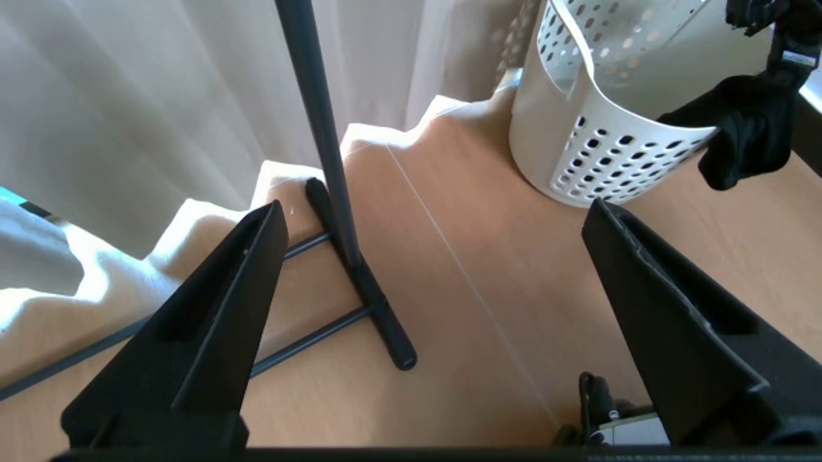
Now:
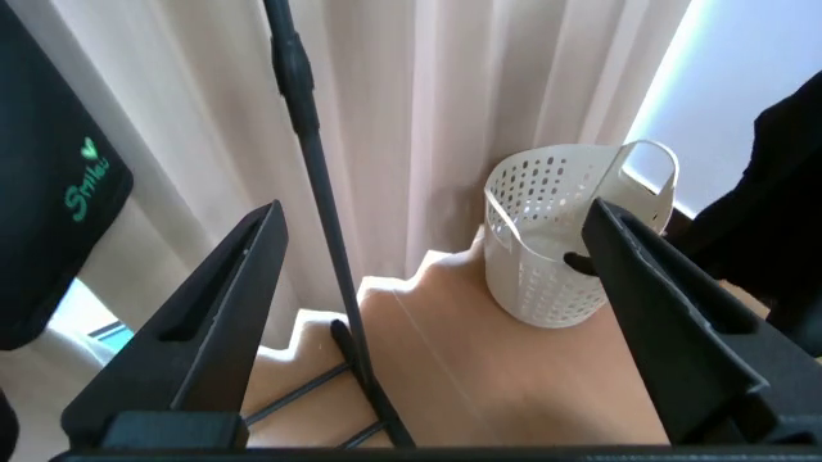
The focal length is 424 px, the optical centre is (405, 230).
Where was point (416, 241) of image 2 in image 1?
[424, 83]
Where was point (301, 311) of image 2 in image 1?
[266, 163]
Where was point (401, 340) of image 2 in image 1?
[395, 209]
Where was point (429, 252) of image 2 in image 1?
[438, 98]
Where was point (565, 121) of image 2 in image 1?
out of view
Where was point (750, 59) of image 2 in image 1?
out of view
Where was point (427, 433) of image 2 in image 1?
[420, 323]
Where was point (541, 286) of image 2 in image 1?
[596, 153]
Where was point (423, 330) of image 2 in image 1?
[423, 199]
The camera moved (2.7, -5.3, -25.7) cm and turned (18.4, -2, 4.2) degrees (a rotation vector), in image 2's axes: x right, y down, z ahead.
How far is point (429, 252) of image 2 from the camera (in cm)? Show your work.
Same point in image 1: (438, 98)
Lens distortion: small
Corrected for the turn = (438, 98) rotated by (-18.4, 2, -4.2) degrees = (447, 235)
Shift in x = 447 - 429 = 18 px
Pixels from centre = 447 - 405 = 42 px
Depth = (focal length * move right - pixels from centre * move ahead) / shift = (424 * 2.7 - 42 * (-25.7)) / 18 = (1144.8 - (-1079.4)) / 18 = 2224.2 / 18 = 123.6 cm
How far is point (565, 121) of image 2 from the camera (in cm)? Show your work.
Same point in image 1: out of view, so can't triangulate
Estimated depth ~ 106.5 cm
